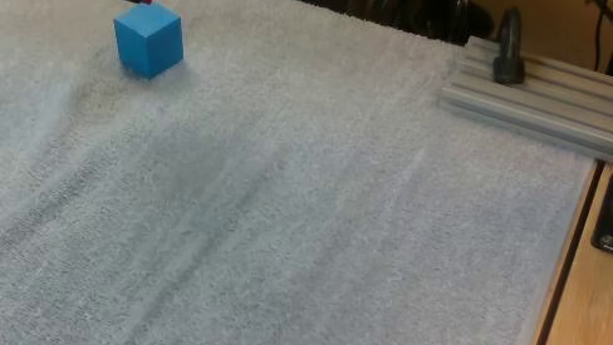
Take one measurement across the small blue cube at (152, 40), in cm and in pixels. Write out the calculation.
Real span ≈ 5.6 cm
Endpoints: (118, 44), (181, 37)
Span in the image = √((181 − 118)² + (44 − 37)²) = 63 px
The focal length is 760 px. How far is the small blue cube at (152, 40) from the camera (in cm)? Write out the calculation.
Distance from the camera = focal length × real span / span in the image = 760 × 5.6 / 63 = 67.6 cm
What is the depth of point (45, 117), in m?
0.638
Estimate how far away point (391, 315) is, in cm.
49.4
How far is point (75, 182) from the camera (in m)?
0.586
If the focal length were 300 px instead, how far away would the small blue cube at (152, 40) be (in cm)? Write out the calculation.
Distance from the camera = focal length × real span / span in the image = 300 × 5.6 / 63 = 26.7 cm
